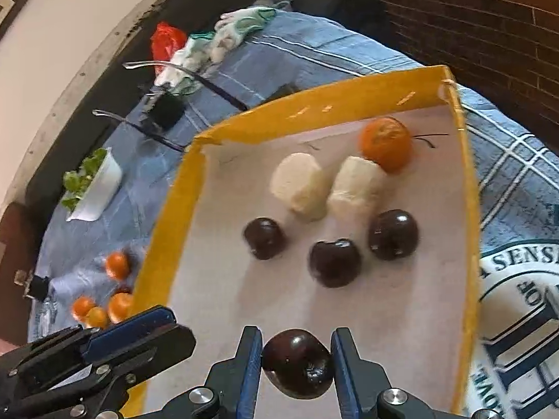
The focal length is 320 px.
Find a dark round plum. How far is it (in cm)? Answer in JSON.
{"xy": [297, 371], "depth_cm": 10.8}
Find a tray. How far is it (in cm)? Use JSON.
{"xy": [166, 233], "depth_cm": 25.8}
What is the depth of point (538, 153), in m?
0.144
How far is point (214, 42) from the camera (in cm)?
47.5
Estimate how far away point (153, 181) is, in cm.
39.9
